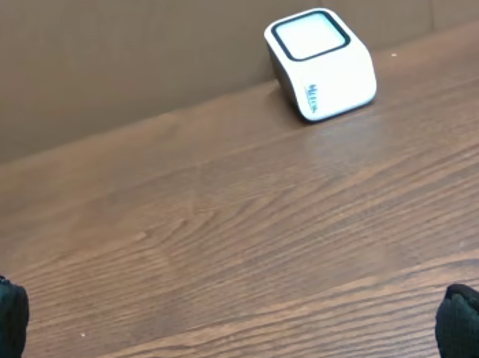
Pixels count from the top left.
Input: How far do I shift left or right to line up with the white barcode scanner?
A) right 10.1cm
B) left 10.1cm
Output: A
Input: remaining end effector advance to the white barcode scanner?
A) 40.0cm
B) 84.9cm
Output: A
